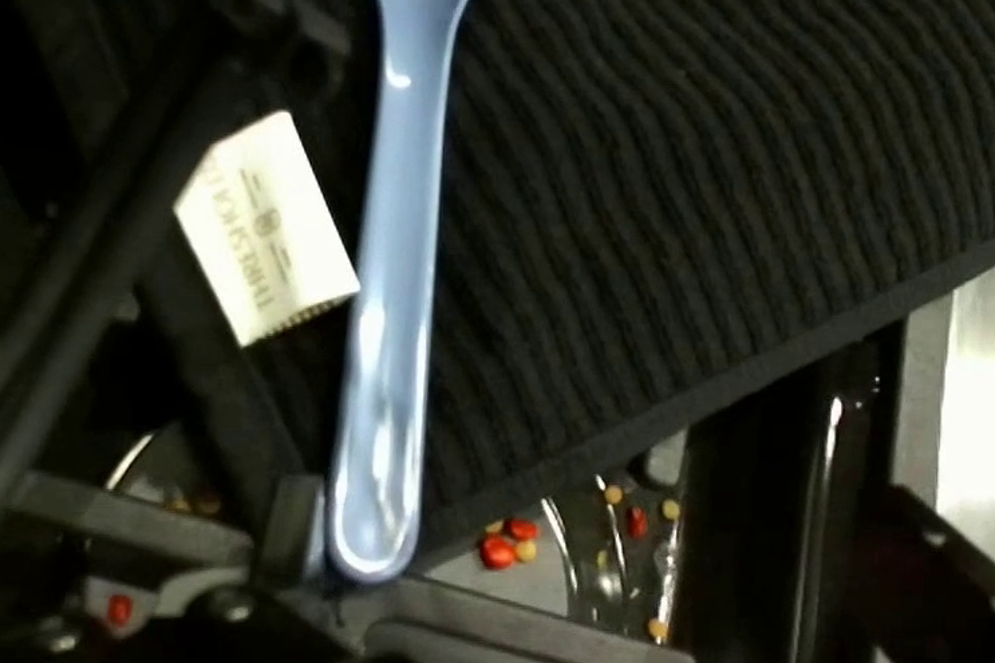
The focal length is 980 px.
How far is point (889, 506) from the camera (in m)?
0.150
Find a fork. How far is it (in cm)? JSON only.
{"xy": [394, 422], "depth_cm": 19.3}
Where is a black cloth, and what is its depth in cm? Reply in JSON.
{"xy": [788, 117], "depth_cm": 23.0}
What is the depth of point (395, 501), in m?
0.189
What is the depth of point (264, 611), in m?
0.115
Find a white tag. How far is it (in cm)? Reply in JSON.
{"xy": [252, 204], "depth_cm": 20.0}
